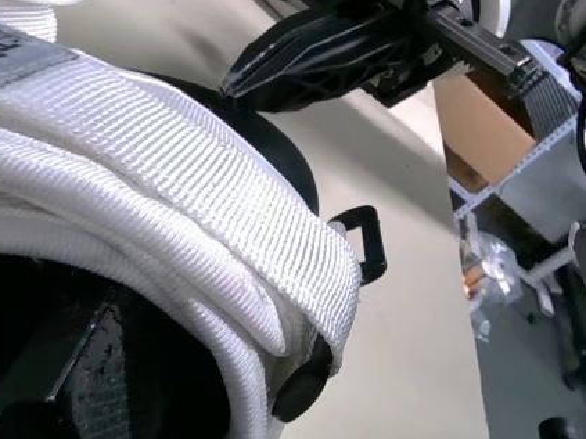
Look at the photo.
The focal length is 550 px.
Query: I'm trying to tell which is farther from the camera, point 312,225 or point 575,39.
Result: Point 575,39
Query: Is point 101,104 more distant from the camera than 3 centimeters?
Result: Yep
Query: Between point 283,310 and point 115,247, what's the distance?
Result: About 2.4 centimeters
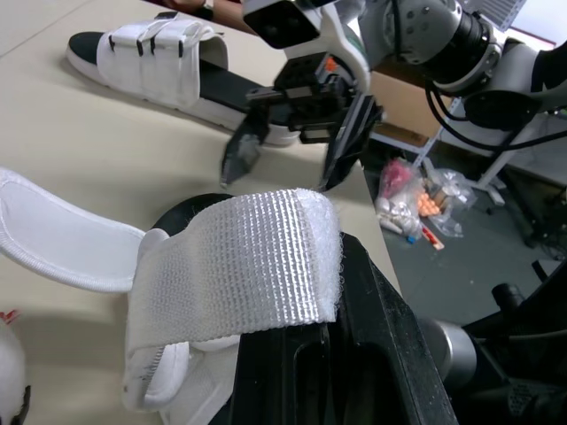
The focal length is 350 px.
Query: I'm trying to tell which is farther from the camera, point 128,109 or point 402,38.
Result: Point 128,109
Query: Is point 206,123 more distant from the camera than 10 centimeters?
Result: Yep
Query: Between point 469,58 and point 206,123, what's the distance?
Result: About 25.8 centimeters
